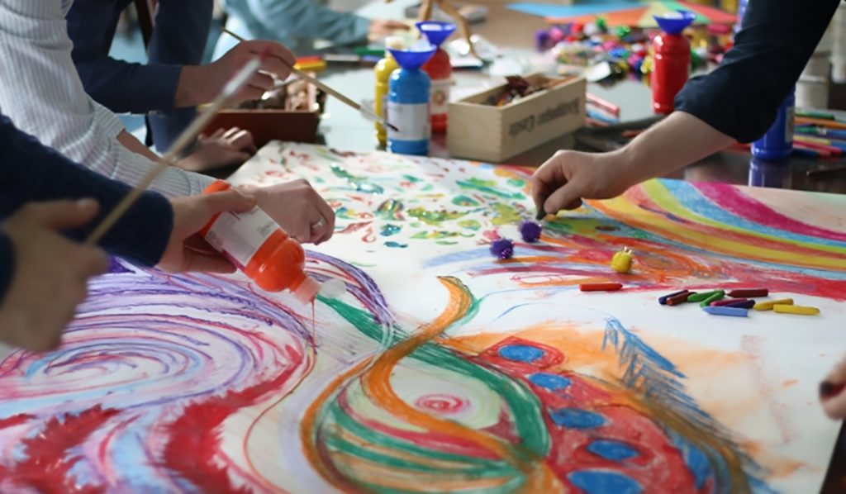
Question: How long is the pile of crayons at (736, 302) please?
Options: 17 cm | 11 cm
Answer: 17 cm

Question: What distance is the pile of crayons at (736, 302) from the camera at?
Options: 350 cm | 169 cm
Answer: 169 cm

